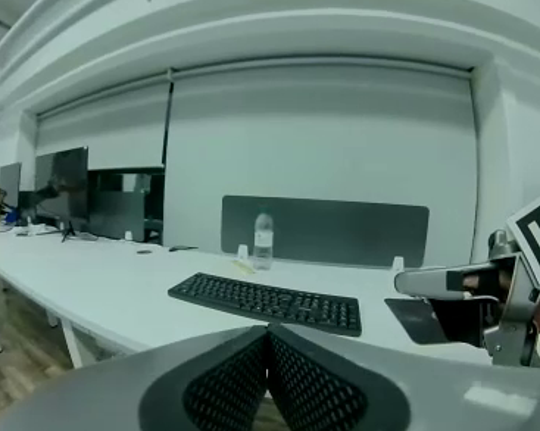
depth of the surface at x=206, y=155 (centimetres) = 121
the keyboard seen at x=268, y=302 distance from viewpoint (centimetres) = 49
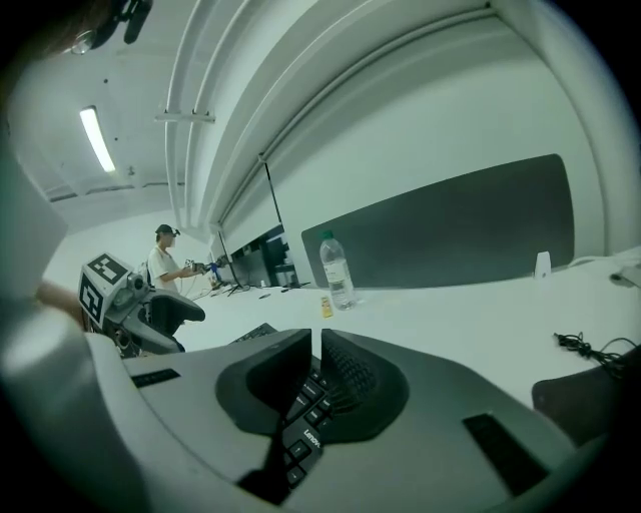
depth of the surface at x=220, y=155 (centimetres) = 117
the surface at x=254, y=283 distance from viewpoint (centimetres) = 106
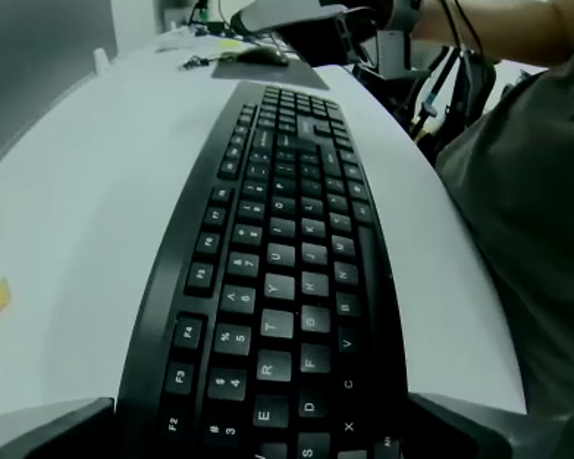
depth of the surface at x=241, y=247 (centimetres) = 12
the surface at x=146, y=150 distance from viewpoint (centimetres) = 21
